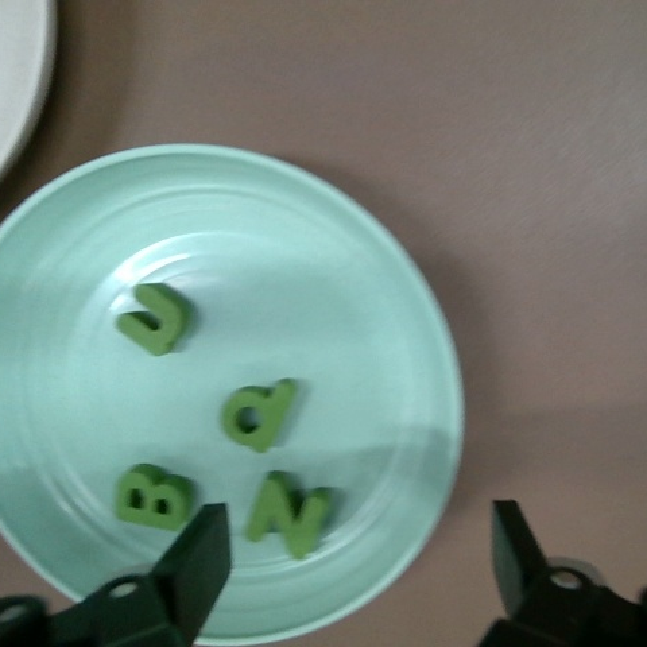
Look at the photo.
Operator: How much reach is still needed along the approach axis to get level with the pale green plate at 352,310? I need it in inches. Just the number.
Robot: 1.9
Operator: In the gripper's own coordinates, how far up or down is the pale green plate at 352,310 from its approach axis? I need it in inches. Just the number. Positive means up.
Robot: 2.4
